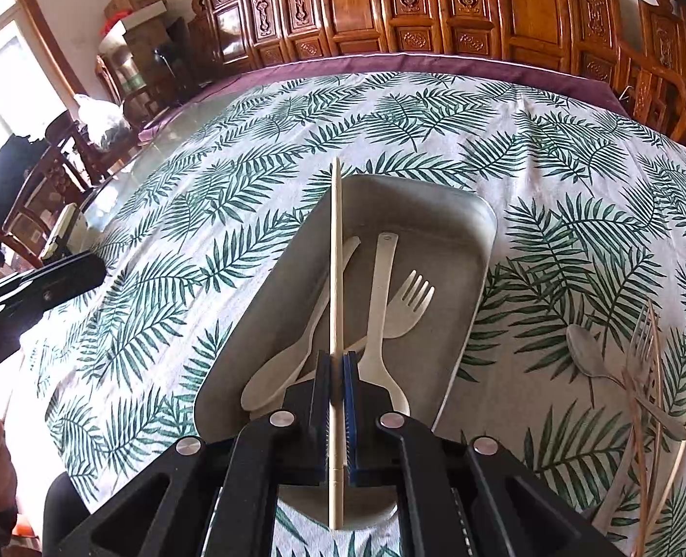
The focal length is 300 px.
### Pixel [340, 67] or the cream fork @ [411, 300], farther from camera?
Pixel [340, 67]

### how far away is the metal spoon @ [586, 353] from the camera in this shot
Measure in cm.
15.0 cm

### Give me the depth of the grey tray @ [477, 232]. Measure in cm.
19.4 cm

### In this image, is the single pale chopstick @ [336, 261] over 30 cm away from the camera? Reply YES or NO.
NO

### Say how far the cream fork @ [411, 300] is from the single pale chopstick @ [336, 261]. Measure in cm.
7.0 cm

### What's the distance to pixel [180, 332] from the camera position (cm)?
24.3 cm

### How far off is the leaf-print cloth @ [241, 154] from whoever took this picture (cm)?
40.2 cm

